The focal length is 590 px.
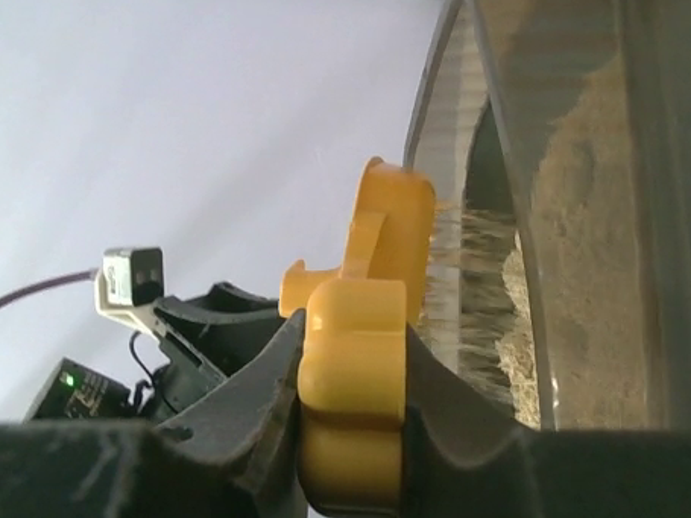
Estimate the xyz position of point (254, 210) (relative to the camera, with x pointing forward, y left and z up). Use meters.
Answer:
(0.902, 0.138, 0.074)

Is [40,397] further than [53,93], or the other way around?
[53,93]

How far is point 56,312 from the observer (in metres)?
0.891

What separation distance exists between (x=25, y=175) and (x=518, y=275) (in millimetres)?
796

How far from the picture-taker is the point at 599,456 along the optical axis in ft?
0.112

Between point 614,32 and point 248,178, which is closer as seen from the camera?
point 614,32

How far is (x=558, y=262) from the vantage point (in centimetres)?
18.4

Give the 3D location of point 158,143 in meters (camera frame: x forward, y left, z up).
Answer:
(0.899, 0.284, 0.176)

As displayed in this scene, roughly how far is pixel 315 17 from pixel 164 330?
0.669m

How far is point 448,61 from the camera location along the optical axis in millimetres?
313

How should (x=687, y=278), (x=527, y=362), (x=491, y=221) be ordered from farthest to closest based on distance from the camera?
(x=491, y=221) → (x=527, y=362) → (x=687, y=278)

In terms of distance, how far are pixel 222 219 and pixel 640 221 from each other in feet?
2.541

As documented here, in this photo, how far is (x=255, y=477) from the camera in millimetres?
69

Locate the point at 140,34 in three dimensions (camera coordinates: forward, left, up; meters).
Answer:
(0.901, 0.314, 0.345)

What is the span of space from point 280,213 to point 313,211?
5.1 cm

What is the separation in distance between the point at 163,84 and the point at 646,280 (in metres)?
0.861

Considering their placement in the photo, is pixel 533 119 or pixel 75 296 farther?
pixel 75 296

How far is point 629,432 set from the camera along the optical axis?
0.113ft

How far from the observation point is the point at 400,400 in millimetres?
91

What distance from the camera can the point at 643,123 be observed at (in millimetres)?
184

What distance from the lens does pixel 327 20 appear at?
2.988 ft

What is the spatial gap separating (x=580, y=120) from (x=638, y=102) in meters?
0.018

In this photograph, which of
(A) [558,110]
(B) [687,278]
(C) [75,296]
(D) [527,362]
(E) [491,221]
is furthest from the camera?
(C) [75,296]
